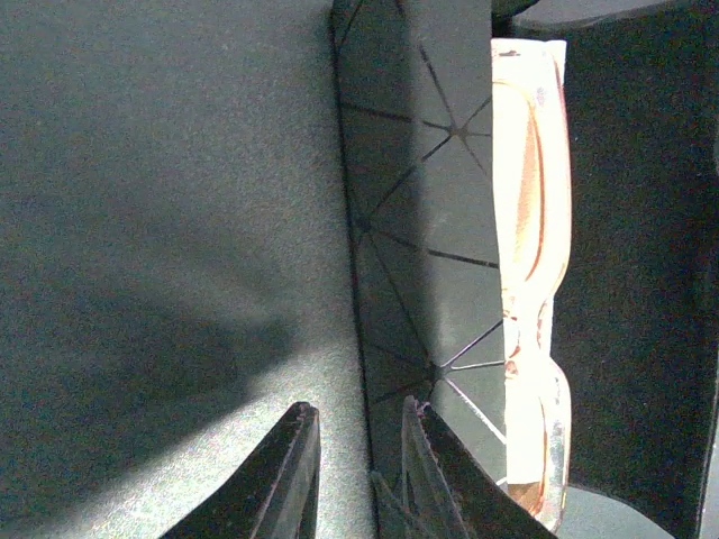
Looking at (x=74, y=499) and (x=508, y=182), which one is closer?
(x=74, y=499)

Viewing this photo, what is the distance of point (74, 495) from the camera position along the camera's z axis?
0.280 feet

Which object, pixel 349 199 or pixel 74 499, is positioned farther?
pixel 349 199

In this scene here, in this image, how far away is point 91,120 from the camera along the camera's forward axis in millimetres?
79

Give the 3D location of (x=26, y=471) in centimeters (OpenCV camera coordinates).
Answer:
(-6.2, 3.7, 8.1)

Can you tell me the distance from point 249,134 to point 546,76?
76mm

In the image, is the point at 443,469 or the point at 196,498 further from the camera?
the point at 196,498

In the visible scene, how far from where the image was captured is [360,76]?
100mm

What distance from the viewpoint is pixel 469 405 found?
0.337ft

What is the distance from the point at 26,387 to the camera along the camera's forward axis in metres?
0.079

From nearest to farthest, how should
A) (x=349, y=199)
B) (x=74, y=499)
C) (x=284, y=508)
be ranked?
(x=284, y=508) → (x=74, y=499) → (x=349, y=199)

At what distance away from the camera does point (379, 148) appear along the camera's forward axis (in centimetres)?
10.0

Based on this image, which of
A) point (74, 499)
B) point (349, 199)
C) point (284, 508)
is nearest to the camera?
point (284, 508)

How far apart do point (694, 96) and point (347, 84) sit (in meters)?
0.108

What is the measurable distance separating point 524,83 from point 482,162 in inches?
1.20

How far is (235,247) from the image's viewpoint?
9.8 cm

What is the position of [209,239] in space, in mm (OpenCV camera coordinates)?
(-32, -7, 94)

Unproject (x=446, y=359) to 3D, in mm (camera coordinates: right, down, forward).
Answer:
(19, 20, 100)

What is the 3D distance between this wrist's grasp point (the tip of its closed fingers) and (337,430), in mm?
27

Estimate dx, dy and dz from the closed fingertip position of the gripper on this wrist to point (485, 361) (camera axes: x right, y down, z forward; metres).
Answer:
(0.029, -0.012, 0.008)

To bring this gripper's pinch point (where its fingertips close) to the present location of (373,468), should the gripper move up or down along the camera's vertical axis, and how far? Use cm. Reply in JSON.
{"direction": "down", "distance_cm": 2.2}

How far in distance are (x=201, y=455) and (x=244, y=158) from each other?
6.7cm

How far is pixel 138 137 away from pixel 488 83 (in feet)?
0.239

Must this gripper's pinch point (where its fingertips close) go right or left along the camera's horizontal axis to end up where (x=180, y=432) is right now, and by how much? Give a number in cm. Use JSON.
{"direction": "left", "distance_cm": 4.0}

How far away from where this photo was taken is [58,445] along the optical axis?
0.083 metres

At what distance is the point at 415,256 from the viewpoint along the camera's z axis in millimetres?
98
